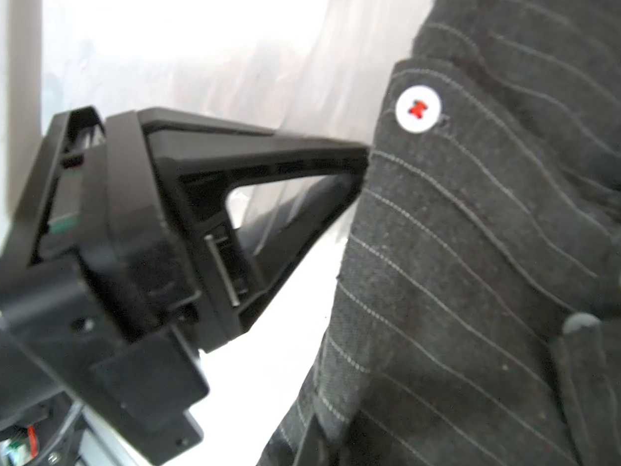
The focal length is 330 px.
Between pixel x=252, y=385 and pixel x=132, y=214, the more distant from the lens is pixel x=252, y=385.
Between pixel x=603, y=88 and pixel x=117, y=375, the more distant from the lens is pixel x=603, y=88.
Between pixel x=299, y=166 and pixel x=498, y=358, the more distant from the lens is pixel x=299, y=166.
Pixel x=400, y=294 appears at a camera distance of 8.6 cm.
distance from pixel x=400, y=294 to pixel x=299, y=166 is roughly 5.1 cm
